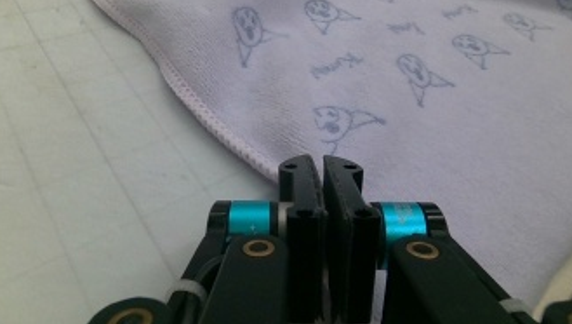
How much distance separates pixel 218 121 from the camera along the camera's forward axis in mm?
119

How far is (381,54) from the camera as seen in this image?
17.5 centimetres

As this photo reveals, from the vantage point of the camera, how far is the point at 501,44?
203mm

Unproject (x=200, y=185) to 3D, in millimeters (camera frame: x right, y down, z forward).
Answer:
(-26, 7, 116)

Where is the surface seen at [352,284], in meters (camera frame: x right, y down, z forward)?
(0.013, 0.024, 0.075)

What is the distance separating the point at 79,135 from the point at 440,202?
116mm

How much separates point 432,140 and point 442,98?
0.03 meters

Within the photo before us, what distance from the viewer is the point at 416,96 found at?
16.1 centimetres

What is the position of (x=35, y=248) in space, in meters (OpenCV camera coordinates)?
(-0.065, 0.022, 0.095)

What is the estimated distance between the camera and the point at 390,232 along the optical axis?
0.08 m

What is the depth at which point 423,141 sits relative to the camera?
0.451 ft

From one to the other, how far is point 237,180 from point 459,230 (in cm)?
6.6

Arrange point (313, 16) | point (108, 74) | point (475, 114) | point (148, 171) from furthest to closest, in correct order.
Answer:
1. point (313, 16)
2. point (475, 114)
3. point (108, 74)
4. point (148, 171)

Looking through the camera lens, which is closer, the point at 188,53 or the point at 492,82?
the point at 188,53

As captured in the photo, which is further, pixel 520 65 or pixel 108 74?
pixel 520 65

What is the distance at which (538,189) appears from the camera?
132mm

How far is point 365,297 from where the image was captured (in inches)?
2.98

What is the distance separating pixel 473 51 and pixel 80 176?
187 mm

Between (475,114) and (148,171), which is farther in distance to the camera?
(475,114)

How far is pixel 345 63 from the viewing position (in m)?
0.17

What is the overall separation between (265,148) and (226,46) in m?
0.06

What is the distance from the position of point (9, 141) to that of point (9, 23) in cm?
6.9

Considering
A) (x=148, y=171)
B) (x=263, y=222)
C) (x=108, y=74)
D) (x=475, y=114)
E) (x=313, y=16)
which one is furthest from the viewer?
(x=313, y=16)
